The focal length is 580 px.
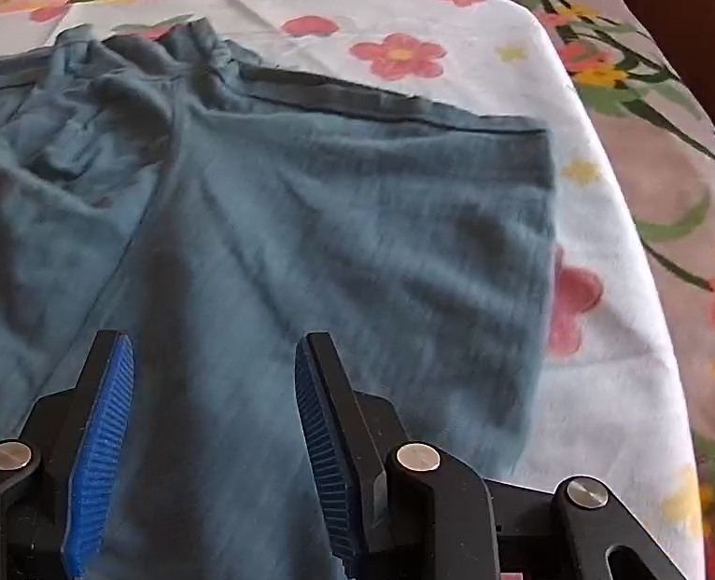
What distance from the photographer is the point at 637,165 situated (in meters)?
0.76

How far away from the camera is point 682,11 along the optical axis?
5.091 ft

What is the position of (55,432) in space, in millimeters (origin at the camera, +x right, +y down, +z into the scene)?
(-44, 23, 83)

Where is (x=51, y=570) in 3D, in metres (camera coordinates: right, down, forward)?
(-0.036, 0.037, 0.064)

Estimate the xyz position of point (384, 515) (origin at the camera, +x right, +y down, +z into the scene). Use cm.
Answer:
(0.5, 3.1, 8.2)

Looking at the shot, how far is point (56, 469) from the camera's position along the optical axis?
0.07m

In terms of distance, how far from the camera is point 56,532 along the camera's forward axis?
0.07m

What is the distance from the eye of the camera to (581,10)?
1.13m

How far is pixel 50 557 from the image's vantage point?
6.4 centimetres

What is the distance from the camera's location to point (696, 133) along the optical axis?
32.47 inches

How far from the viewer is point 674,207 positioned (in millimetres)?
704

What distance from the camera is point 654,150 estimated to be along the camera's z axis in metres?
0.79
